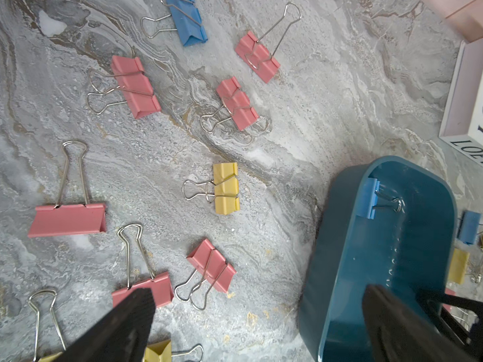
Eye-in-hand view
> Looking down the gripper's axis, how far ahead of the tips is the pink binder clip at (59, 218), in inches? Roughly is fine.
4 in
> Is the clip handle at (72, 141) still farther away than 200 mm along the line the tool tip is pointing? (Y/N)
N
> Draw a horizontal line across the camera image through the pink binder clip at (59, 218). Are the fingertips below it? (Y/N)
Y
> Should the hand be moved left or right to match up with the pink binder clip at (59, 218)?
left
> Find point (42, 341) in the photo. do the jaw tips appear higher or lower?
higher
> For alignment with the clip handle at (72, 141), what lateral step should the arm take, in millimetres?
left 167 mm
